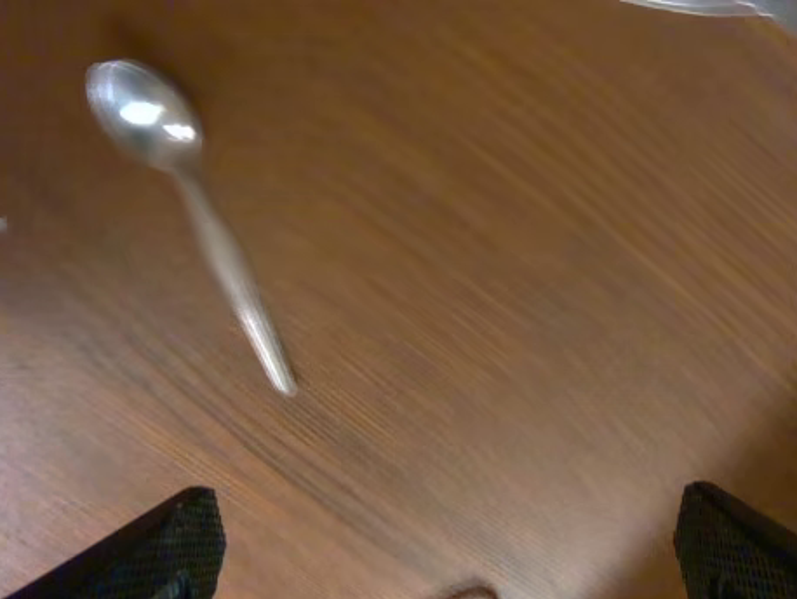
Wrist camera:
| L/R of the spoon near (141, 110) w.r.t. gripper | left |
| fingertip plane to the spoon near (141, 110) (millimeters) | 166 |
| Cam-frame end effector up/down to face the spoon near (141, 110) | up |
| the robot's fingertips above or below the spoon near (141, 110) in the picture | below |
